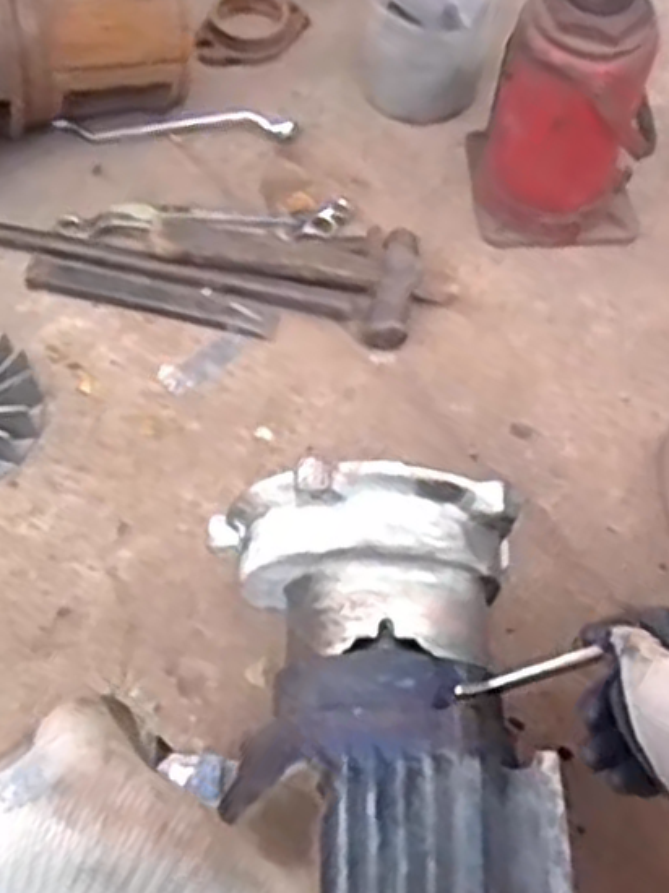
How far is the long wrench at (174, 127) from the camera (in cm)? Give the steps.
Edge pixels: (54, 128), (298, 124)
Real size across the view ≈ 23.7 cm
Size in pixels = sqrt((298 - 54)^2 + (128 - 124)^2) = 244 px
Focal length ≈ 1120 px
Distance = focal length * real size / size in pixels = 1120 * 23.7 / 244 = 108.8 cm
